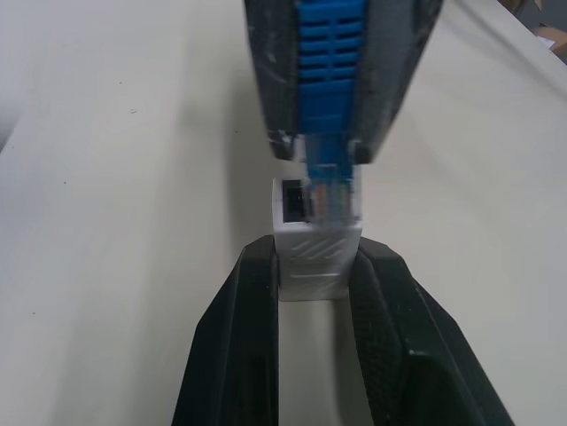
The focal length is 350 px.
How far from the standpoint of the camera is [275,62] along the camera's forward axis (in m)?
0.06

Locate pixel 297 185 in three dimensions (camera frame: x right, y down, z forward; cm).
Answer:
(0.3, -0.7, 8.0)

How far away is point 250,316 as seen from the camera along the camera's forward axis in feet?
0.21

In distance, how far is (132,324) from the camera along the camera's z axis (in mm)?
94

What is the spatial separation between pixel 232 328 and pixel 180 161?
90 millimetres

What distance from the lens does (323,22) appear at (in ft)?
0.17

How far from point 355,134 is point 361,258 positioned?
0.03m

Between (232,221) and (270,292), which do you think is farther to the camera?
(232,221)

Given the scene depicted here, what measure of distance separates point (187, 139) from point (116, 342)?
8.4 cm

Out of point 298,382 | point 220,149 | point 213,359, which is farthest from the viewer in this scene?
point 220,149

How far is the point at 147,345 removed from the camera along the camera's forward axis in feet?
0.30

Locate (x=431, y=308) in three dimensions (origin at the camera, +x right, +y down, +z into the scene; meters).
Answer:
(0.028, 0.018, 0.065)

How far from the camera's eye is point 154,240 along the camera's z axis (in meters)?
0.11

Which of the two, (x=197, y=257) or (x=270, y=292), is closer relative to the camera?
(x=270, y=292)

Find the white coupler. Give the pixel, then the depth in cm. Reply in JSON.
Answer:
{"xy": [316, 232], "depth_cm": 7.6}

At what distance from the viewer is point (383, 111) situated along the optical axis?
2.40 inches

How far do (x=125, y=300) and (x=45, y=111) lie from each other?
11.8 centimetres

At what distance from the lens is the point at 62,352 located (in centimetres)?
9.0
